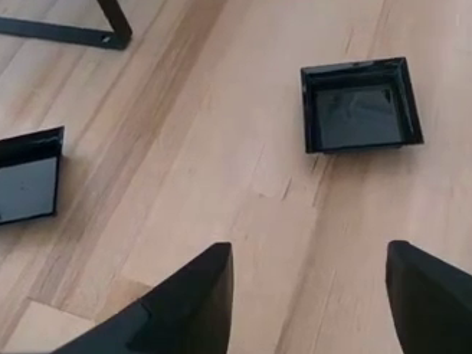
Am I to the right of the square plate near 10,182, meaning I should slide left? yes
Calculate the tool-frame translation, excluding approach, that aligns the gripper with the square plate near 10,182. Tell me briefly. Shift 171 millimetres to the left and 40 millimetres down.
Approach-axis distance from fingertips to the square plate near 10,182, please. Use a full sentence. In the pointing direction, the distance still to close between the jaws and the square plate near 10,182 is 172 millimetres.
